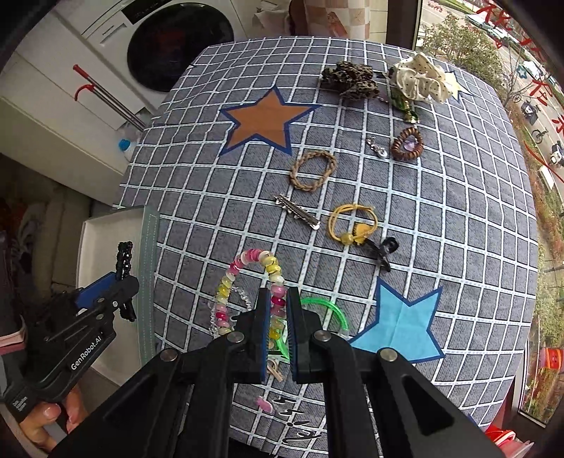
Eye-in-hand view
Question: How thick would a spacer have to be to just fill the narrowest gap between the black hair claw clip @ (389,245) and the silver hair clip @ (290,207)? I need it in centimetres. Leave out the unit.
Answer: 5.3

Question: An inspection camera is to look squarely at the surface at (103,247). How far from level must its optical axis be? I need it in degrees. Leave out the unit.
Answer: 89

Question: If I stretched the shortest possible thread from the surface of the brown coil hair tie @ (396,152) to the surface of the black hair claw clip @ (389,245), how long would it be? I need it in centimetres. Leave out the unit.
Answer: 10.8

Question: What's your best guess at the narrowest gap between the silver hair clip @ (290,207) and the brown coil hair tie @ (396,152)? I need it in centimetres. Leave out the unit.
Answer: 13.3

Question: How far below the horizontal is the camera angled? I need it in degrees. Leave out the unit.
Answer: 71

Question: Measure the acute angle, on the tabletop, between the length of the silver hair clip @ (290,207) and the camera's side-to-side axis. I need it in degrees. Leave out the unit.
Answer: 40

